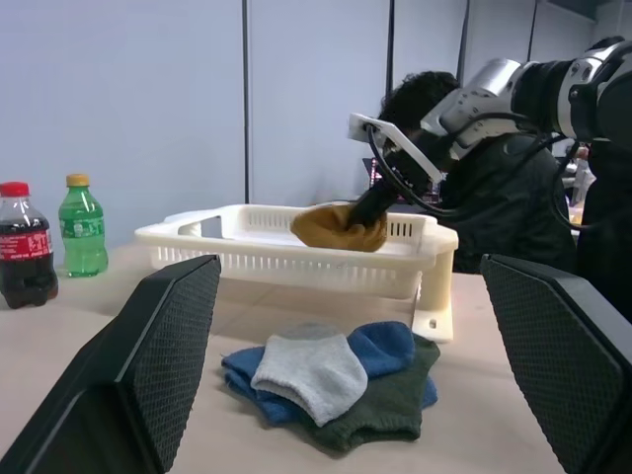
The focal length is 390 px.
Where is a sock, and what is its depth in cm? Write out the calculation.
Location: (342, 227)
Edge pixels: (291, 222), (386, 230)
Size in the image = sqrt((386 - 291)^2 + (230 - 222)^2) = 95 px
Real size: about 11.0 cm
Distance = focal length * real size / size in the image = 390 * 11.0 / 95 = 45.2 cm
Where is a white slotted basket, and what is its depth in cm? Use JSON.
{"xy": [295, 260], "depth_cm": 41.2}
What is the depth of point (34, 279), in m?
0.509
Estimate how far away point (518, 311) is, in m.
0.084
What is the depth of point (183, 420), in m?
0.075
